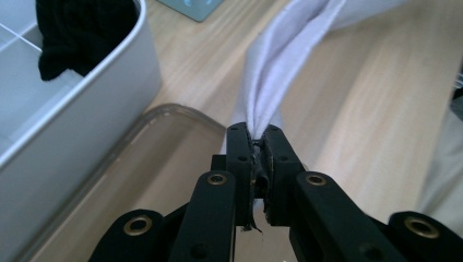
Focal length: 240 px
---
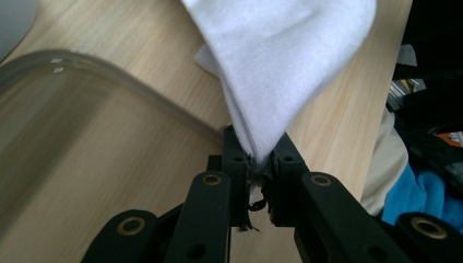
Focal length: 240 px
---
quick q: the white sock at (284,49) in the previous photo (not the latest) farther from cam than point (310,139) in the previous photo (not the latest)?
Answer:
No.
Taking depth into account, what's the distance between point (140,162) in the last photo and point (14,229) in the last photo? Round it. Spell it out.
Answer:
Five centimetres.
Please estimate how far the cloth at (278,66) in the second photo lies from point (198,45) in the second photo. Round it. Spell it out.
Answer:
Seven centimetres.
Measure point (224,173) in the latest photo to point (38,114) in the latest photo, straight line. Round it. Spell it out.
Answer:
Nine centimetres.
